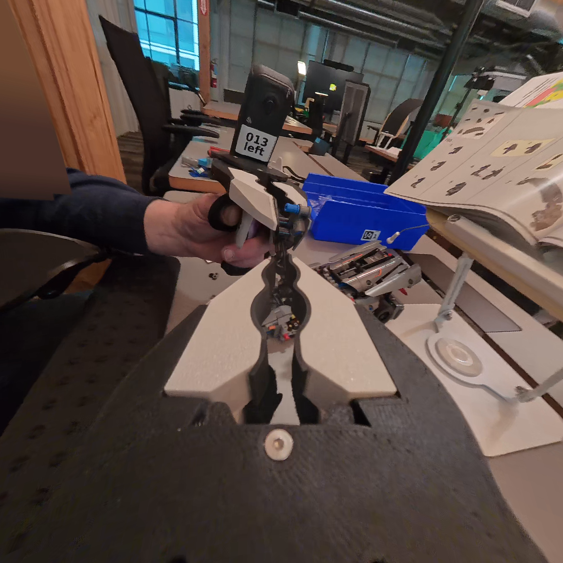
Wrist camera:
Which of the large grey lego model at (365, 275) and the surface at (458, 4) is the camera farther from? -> surface at (458, 4)
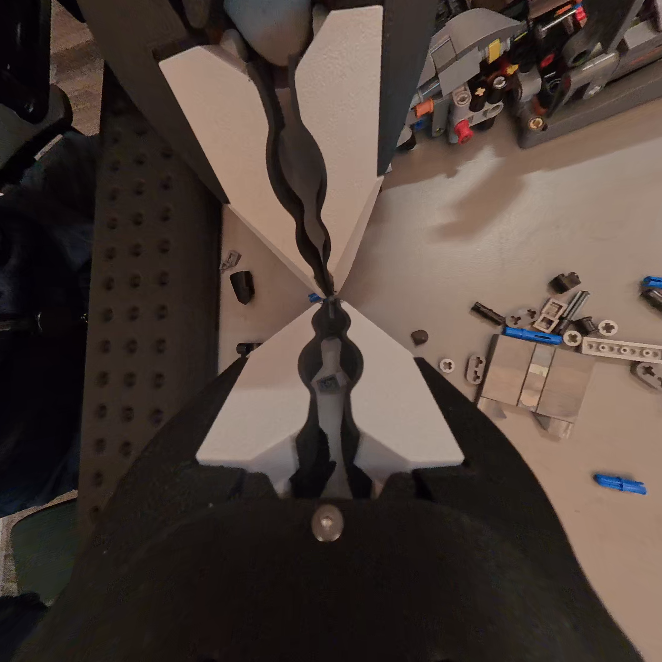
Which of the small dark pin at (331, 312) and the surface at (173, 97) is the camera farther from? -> small dark pin at (331, 312)
